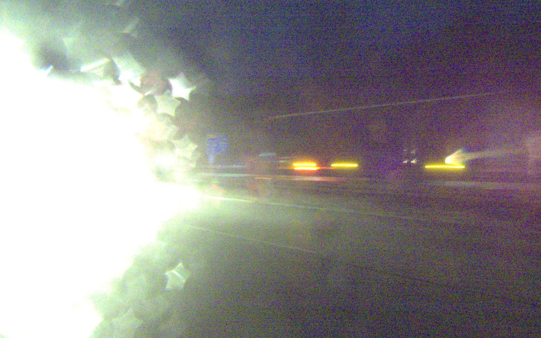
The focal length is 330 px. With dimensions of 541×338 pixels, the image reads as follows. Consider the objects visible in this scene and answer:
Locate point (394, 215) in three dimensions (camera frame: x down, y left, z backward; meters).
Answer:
(1.25, -3.42, -9.06)

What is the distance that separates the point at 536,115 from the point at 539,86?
114cm

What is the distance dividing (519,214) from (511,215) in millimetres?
147

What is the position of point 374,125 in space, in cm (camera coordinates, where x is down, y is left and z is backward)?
(-228, -562, -1759)

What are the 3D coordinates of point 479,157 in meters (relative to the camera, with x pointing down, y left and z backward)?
(-0.51, -9.25, -14.38)

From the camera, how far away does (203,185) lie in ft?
53.7

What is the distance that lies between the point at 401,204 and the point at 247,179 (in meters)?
6.35

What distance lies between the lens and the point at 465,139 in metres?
14.7

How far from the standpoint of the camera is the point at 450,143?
15143mm

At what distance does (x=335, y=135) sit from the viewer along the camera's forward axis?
19.3 metres

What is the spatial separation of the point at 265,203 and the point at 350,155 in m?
8.19

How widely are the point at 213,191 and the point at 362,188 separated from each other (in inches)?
283

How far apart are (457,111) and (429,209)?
8.24m

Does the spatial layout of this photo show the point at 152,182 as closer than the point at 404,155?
No

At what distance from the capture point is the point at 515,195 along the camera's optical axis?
7659 millimetres

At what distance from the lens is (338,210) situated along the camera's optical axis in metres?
10.3

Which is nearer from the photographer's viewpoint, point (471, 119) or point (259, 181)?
point (259, 181)

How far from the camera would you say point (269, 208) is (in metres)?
11.0

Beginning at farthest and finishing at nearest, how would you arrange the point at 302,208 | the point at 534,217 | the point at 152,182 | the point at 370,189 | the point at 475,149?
the point at 152,182, the point at 475,149, the point at 302,208, the point at 370,189, the point at 534,217

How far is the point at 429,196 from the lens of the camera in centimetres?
946

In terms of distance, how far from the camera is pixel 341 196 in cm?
1109

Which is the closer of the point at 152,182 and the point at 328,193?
the point at 328,193

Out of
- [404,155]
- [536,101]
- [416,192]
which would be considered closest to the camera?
[416,192]
